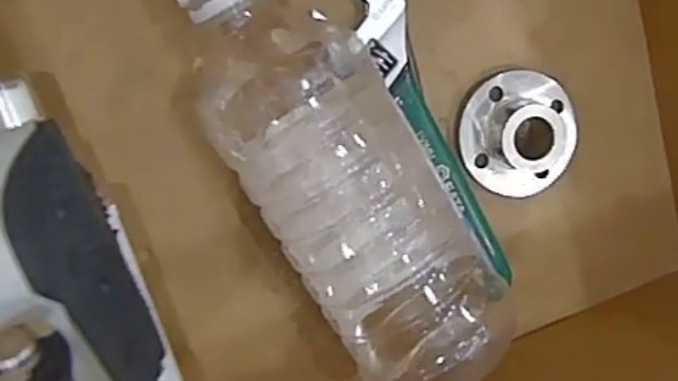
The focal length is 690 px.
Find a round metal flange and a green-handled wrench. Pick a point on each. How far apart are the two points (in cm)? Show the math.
Round metal flange: pixel (519, 130), depth ≈ 29.0 cm
Green-handled wrench: pixel (385, 9), depth ≈ 26.9 cm
Offset in the image plane ≈ 7.2 cm
Depth offset = 29.0 − 26.9 = 2.1 cm
Straight-line distance = √(offset in the image plane² + depth offset²) = √(7.2² + 2.1²) = 7.5 cm
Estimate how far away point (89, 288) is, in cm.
9.6
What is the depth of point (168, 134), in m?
0.258
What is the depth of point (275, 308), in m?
0.273
